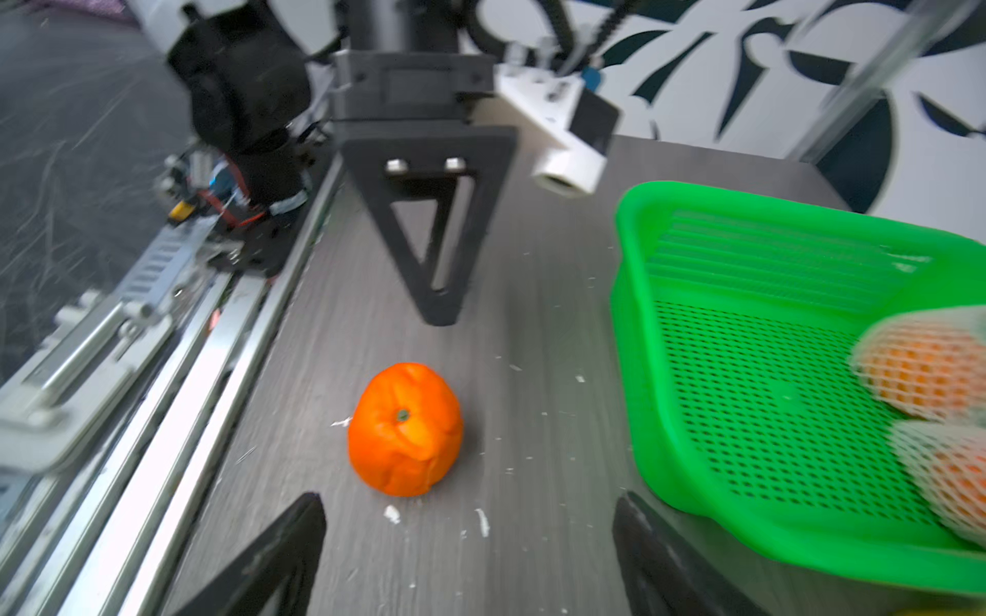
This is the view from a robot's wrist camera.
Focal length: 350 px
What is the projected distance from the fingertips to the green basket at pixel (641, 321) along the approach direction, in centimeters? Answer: 12.7 cm
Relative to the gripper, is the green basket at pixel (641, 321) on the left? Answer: No
